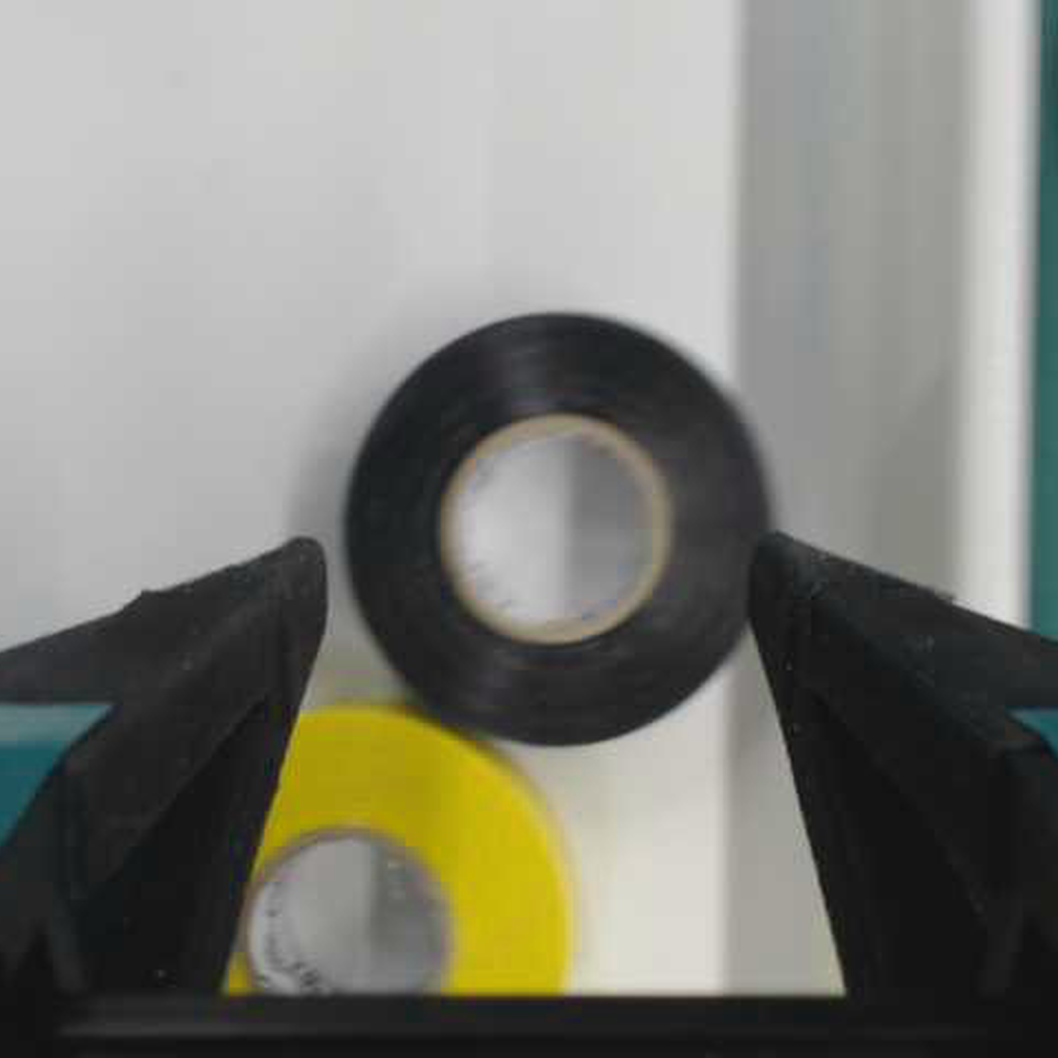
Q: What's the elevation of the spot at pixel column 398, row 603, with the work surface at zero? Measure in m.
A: 0.019 metres.
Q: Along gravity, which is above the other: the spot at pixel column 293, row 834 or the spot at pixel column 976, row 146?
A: The spot at pixel column 976, row 146.
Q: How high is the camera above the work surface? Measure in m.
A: 0.247 metres.
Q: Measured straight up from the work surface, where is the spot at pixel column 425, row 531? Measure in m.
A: 0.019 metres.
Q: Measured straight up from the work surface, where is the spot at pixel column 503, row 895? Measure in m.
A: 0.017 metres.
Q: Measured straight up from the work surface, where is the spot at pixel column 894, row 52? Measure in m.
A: 0.016 metres.
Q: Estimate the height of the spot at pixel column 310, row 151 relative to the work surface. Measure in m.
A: 0.000 metres.
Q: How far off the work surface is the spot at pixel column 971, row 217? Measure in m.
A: 0.041 metres.
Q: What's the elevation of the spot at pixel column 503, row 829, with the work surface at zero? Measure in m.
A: 0.018 metres.
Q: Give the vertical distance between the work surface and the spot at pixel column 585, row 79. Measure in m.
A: 0.000 metres.
